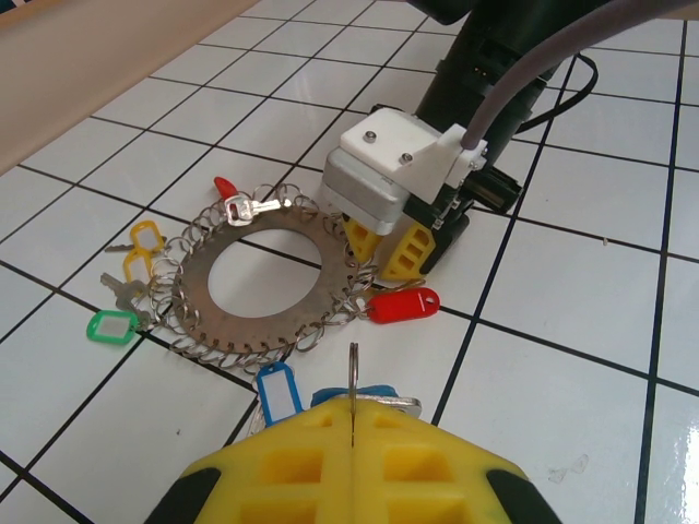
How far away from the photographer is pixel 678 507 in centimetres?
19.9

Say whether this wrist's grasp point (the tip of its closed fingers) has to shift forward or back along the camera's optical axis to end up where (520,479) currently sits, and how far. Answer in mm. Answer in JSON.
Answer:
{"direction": "back", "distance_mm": 32}

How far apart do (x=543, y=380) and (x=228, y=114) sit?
413 millimetres

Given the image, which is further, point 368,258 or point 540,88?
point 368,258

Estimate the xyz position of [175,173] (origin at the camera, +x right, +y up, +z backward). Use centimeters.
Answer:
(-16.8, 8.9, -42.0)

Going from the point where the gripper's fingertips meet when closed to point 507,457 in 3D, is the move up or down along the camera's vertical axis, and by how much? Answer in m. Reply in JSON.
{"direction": "down", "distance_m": 0.066}

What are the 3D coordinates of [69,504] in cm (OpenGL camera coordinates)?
(-15.1, -13.0, -23.2)

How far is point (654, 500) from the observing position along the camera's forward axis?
0.202 metres

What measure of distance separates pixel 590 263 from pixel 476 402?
13.2 cm

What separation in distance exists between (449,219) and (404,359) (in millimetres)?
89

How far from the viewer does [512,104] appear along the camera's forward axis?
22.6cm

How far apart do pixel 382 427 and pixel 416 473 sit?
0.033ft

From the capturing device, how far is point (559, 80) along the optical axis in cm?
44.6

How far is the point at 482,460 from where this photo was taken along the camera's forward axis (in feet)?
0.217

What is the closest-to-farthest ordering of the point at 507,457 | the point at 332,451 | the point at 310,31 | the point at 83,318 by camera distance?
the point at 332,451, the point at 507,457, the point at 83,318, the point at 310,31

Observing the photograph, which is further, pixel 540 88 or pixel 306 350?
pixel 306 350

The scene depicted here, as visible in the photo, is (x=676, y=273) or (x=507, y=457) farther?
(x=676, y=273)

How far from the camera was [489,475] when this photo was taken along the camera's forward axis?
6.2 centimetres

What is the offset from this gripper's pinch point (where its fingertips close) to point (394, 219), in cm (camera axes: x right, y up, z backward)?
(2.0, 5.4, -10.2)

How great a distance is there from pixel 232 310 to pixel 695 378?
0.283 meters

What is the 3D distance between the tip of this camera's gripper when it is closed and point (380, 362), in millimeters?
174

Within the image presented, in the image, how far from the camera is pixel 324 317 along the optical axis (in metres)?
0.288

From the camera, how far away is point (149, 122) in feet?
1.605

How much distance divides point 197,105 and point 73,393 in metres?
0.353

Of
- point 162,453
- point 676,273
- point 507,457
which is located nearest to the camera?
point 507,457

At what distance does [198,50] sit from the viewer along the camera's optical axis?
0.607m

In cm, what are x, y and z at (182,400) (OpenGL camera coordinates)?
(-10.1, -8.3, -26.4)
